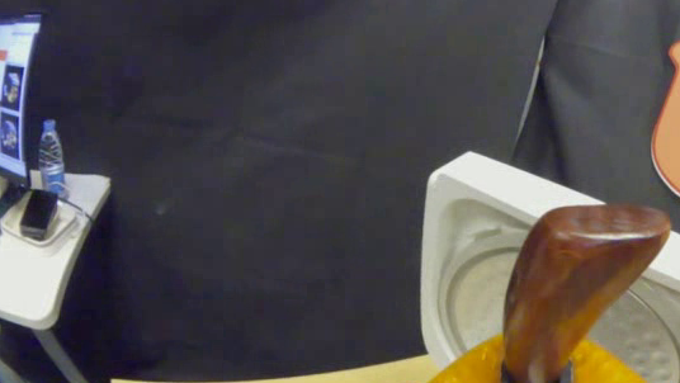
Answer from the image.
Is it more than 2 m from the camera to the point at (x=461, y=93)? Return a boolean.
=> False
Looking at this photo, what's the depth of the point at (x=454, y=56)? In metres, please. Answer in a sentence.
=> The point at (x=454, y=56) lies at roughly 0.716 m from the camera.
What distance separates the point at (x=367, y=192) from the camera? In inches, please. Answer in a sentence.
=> The point at (x=367, y=192) is at a depth of 35.8 in.
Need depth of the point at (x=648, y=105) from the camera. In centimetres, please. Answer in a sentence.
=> The estimated depth of the point at (x=648, y=105) from the camera is 50.2 cm.
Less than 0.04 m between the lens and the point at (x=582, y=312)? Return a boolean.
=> False
